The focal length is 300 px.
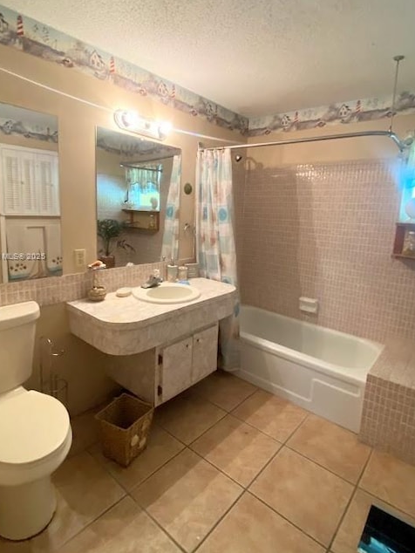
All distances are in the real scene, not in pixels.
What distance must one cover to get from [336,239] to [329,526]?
193cm

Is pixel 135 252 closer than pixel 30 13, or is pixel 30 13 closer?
pixel 30 13

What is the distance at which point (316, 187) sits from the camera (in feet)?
8.64

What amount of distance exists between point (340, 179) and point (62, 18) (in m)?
2.20

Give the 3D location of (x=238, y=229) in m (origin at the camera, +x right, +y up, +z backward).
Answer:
(0.33, 0.51, -3.16)

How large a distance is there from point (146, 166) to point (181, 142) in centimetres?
39

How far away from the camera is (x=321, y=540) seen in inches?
55.7

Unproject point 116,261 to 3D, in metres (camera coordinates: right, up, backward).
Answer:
(-0.63, 0.11, -2.06)

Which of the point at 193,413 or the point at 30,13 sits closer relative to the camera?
the point at 30,13

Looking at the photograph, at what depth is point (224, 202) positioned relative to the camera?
2.41 metres

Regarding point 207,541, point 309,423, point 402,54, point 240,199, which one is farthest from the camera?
point 240,199

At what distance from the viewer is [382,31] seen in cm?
144

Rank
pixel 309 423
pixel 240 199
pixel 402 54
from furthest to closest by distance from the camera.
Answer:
pixel 240 199, pixel 309 423, pixel 402 54

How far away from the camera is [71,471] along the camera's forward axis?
5.56ft

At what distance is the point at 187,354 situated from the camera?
1.96 meters

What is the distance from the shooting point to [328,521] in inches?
59.0

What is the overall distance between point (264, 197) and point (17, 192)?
2.14 m

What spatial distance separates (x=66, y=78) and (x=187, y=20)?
747mm

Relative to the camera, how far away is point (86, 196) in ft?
5.97

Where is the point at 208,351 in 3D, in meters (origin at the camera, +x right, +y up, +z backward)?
(0.01, -0.52, -2.15)

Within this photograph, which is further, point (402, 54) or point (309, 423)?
point (309, 423)

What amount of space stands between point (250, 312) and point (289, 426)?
1258mm

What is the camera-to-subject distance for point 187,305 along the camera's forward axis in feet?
5.99
